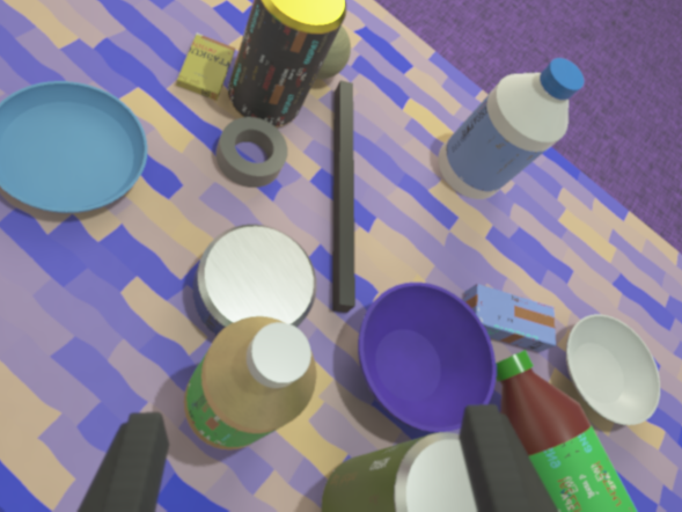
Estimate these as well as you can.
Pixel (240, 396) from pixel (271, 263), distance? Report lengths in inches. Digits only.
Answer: 5.2
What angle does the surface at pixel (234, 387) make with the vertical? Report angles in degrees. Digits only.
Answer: 35
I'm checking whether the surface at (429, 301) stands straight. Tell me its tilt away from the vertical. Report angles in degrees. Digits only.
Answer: 31
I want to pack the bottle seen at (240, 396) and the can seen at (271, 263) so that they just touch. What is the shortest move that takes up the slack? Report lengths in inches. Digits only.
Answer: 0.2
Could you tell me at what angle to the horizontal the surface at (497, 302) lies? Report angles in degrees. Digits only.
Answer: 0
